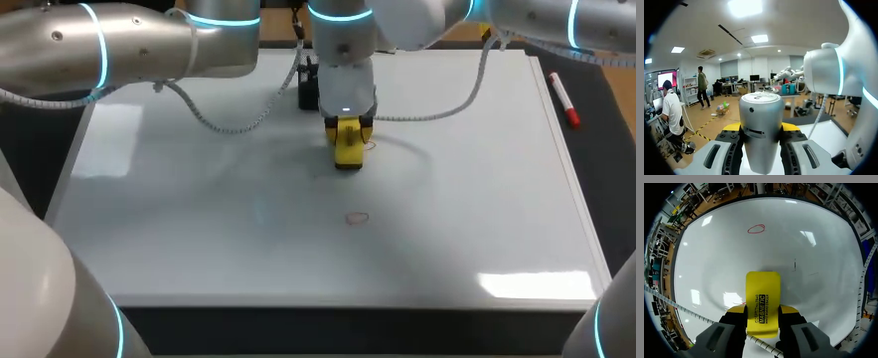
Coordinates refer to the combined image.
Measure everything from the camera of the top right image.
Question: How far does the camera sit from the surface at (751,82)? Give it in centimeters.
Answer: Depth: 471.9 centimeters.

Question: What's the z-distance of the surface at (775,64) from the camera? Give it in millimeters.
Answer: Depth: 4794 millimeters.

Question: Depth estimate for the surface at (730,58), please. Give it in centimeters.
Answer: 467.5 centimeters from the camera.

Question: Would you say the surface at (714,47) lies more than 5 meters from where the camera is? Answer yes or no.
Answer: no

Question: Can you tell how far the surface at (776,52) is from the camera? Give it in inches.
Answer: The surface at (776,52) sits about 165.5 inches away.

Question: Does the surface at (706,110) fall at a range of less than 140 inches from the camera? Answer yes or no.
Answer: yes

